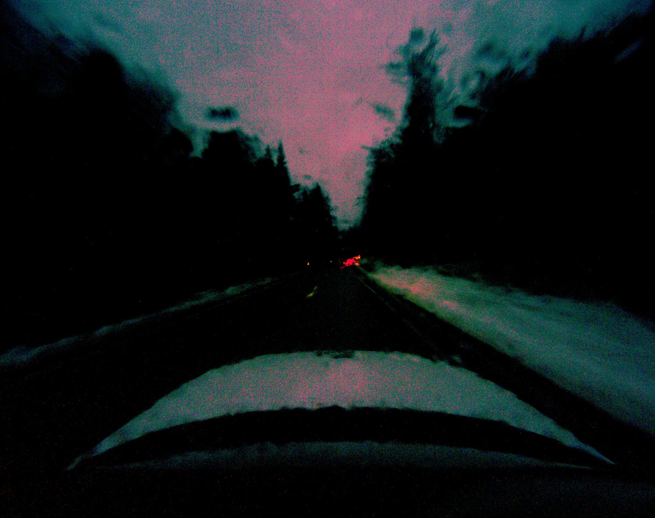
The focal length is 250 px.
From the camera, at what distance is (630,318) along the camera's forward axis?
13.8 feet

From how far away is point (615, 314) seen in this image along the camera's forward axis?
443 cm

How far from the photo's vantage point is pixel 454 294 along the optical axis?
882 centimetres

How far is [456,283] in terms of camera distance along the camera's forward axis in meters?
10.3

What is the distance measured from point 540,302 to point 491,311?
3.88 ft

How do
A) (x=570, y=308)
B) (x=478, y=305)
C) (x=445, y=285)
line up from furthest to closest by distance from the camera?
(x=445, y=285) → (x=478, y=305) → (x=570, y=308)

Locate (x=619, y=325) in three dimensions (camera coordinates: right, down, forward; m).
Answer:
(4.87, 1.13, 4.16)

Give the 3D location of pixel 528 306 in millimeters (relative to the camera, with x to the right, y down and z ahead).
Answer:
(4719, 1152, 5881)

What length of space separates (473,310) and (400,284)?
21.0 ft

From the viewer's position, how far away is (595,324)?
4.39 m

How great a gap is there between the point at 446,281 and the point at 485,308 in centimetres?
468

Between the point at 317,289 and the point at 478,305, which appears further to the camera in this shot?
the point at 317,289

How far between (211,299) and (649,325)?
11.5 m

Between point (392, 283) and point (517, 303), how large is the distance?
787cm

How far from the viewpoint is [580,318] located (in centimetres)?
465

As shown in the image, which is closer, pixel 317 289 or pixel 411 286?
pixel 411 286

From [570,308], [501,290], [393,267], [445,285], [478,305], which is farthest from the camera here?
[393,267]

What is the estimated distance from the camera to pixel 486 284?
8740mm

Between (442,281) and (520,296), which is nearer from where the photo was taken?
(520,296)

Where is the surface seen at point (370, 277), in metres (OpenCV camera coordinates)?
(3.03, 1.57, 19.46)

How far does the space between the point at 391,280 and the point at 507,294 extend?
8613mm

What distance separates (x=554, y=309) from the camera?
5.48m

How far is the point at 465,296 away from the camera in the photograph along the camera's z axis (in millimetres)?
8264
